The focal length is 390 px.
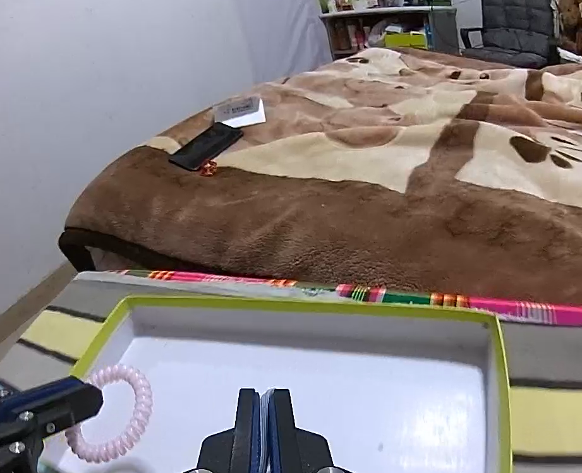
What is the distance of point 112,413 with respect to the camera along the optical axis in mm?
235

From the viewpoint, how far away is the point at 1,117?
1059 mm

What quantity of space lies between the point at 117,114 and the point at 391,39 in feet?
5.165

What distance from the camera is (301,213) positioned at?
20.00 inches

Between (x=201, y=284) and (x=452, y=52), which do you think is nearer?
(x=201, y=284)

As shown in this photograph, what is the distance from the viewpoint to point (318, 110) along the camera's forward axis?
874 mm

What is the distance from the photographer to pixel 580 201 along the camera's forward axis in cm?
44.8

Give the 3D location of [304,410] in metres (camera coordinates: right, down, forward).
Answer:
(0.009, 0.102, 0.214)

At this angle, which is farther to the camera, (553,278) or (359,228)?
(359,228)

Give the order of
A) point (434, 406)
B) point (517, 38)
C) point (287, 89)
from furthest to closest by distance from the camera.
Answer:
point (517, 38) → point (287, 89) → point (434, 406)

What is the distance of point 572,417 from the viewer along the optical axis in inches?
6.64

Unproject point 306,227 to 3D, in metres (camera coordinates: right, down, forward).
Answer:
(0.019, -0.011, 0.481)

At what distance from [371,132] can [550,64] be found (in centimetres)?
164.4

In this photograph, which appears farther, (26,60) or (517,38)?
(517,38)

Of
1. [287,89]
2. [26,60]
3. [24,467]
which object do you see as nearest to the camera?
[24,467]

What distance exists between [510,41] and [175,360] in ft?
7.541

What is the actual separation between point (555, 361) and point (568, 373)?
13 millimetres

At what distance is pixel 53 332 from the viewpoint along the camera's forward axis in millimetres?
328

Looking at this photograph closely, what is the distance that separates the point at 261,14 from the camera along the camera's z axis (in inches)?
72.73

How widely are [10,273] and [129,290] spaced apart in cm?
123.1

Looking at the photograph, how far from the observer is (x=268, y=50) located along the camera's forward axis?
194.4 cm

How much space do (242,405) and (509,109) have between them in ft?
2.783

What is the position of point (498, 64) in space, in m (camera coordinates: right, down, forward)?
(0.785, -0.682, 1.225)
